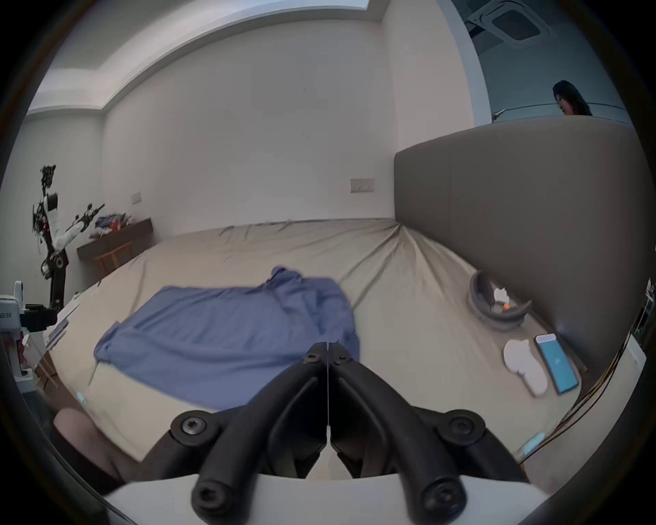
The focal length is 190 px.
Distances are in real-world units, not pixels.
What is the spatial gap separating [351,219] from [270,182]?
2.163ft

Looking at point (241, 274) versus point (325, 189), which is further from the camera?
point (325, 189)

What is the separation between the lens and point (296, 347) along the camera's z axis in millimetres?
338

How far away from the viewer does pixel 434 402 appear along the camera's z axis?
0.695ft

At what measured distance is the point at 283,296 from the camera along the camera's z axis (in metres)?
0.471

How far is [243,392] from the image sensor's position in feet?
0.802

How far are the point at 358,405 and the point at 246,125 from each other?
1.625m

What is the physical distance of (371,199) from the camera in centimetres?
137.0

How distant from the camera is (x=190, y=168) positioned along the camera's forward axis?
1208 mm

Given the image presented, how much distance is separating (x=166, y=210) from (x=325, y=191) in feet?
4.810

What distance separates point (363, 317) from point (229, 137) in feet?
5.031

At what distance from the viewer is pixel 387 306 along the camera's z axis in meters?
0.443

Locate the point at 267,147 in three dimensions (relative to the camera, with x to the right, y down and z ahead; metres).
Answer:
(-0.441, -0.834, 1.200)

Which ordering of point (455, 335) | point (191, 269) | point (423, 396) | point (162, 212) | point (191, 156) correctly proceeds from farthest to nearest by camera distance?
1. point (162, 212)
2. point (191, 156)
3. point (191, 269)
4. point (455, 335)
5. point (423, 396)

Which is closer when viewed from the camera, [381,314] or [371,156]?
[381,314]

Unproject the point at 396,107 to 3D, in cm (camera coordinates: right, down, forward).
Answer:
(50.6, -114.4, 106.9)

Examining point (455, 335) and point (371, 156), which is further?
point (371, 156)

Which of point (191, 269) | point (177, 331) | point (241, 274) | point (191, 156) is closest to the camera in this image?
point (177, 331)

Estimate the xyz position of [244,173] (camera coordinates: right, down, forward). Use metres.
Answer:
(-0.622, -0.671, 1.267)

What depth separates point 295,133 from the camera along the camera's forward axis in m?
1.170

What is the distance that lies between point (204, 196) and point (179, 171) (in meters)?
0.360

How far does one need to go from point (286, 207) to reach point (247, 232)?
1.160ft

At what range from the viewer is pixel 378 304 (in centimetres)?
45.4
